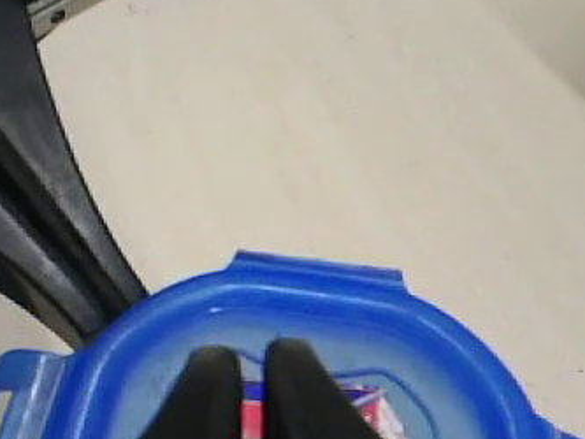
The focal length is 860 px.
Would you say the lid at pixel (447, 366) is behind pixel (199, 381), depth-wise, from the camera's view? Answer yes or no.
Yes
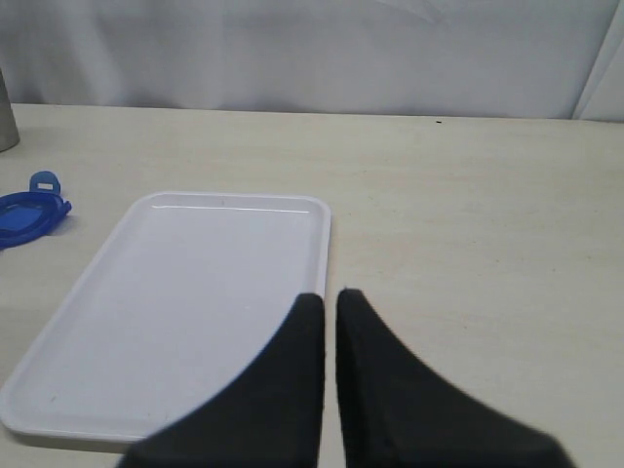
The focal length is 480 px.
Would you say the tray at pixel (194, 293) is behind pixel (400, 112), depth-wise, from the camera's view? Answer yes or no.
No
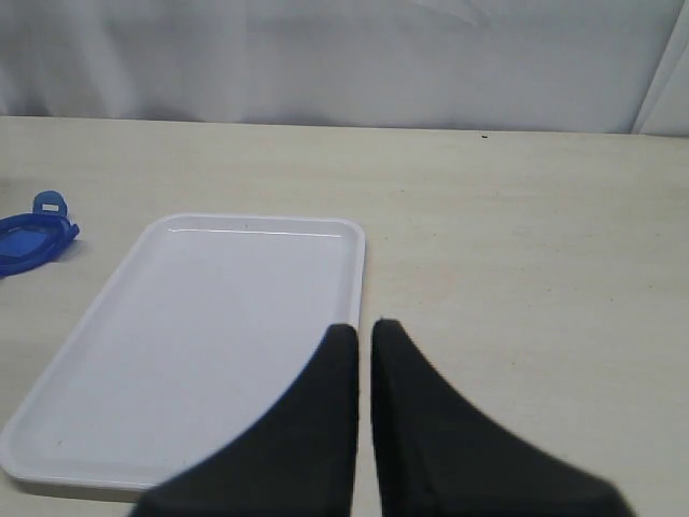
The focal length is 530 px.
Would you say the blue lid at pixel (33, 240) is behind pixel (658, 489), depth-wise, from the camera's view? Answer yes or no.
Yes
